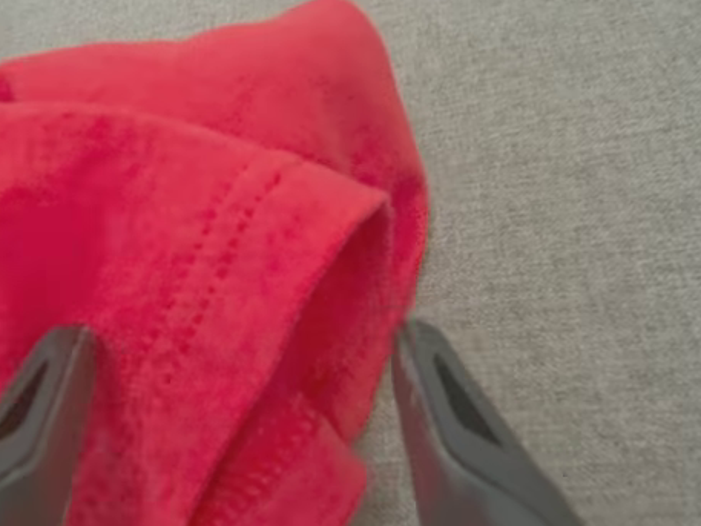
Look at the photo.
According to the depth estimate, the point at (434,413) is 0.089m from the camera.
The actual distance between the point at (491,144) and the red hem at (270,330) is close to 0.088m.
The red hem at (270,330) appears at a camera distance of 0.096m.
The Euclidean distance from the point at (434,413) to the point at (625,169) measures 0.086m.
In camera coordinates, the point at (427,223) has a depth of 0.147m.
